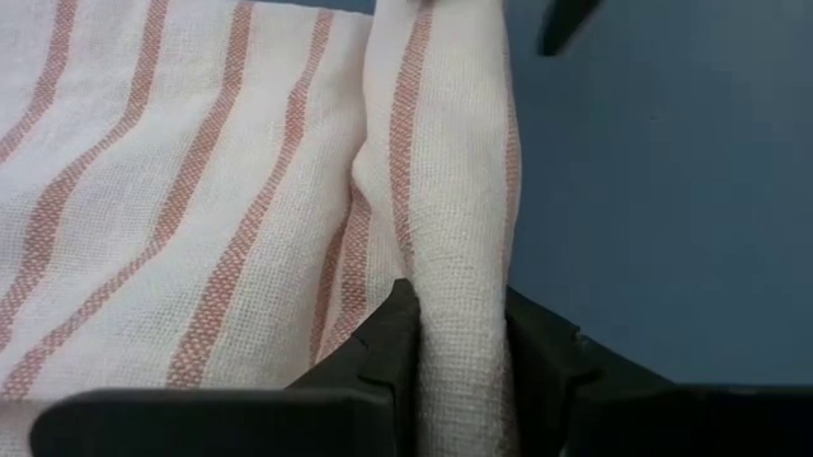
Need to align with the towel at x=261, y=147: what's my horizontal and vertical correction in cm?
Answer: 6.4 cm left; 3.4 cm up.
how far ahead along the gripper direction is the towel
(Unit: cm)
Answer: Approximately 5.2 cm.
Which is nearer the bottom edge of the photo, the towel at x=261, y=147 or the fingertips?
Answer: The fingertips.
